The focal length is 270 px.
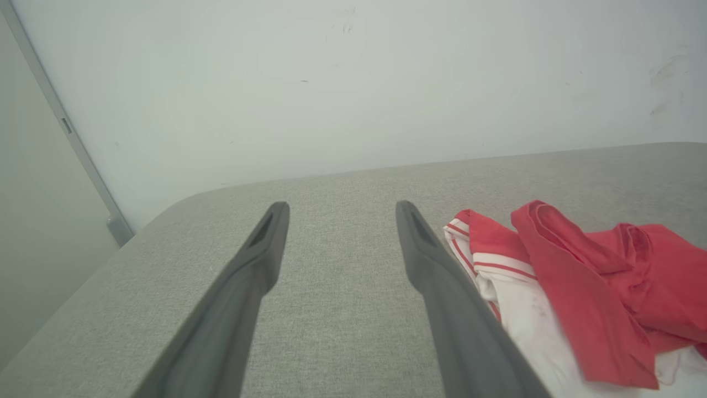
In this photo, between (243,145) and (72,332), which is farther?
(243,145)

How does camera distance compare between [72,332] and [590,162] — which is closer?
[72,332]

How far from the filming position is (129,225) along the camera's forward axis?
81.1cm

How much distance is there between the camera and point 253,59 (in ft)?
1.948

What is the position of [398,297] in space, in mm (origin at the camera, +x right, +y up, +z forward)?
(41, -100, 250)

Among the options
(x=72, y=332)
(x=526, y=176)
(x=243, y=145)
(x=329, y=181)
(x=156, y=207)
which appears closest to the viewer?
(x=72, y=332)

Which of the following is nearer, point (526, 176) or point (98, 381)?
point (98, 381)

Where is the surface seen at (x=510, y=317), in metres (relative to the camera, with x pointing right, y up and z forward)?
(0.117, -0.096, 0.199)

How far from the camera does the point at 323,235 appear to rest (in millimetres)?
342

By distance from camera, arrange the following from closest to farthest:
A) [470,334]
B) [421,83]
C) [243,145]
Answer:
[470,334] → [421,83] → [243,145]

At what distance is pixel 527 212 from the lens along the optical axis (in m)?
0.212

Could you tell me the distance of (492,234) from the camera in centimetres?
25.7

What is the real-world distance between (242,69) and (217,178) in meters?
0.295

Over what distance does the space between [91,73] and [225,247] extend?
0.629 metres

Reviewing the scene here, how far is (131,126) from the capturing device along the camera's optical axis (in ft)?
2.170

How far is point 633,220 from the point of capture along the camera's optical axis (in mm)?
295

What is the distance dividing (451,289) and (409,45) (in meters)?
0.619

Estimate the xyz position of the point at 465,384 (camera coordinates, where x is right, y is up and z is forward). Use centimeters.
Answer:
(2.3, -4.0, 5.3)

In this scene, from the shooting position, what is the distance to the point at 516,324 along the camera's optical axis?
0.194m

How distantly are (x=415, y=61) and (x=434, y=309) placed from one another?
622 millimetres

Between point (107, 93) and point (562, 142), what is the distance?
1.138m

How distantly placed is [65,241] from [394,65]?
36.00 inches

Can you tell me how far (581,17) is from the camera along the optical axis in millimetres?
551
